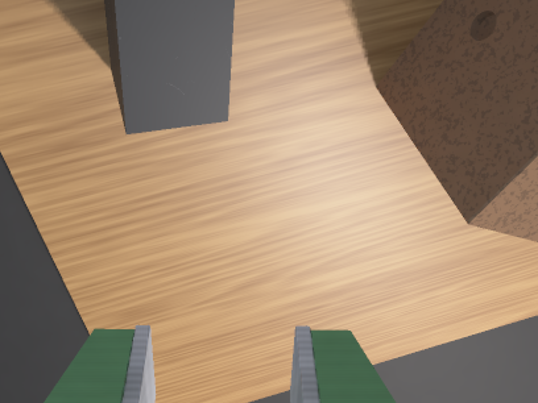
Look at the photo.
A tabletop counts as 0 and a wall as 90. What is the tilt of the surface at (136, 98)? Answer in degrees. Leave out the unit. 0
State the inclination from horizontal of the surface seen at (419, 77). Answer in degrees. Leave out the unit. 90
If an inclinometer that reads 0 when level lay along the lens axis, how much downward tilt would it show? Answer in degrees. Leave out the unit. 40
